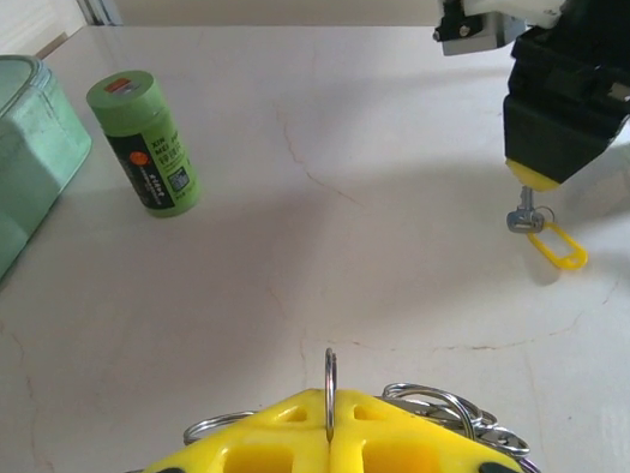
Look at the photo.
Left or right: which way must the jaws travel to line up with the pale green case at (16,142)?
Looks like left.
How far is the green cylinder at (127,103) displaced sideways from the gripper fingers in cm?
Maybe 13.7 cm left.
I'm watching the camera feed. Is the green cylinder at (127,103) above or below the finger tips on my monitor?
The green cylinder at (127,103) appears above the finger tips in the 2D image.
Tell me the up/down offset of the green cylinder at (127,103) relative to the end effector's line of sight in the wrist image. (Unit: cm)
1.8 cm up.
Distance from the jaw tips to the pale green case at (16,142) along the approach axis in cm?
Still 30.1 cm.
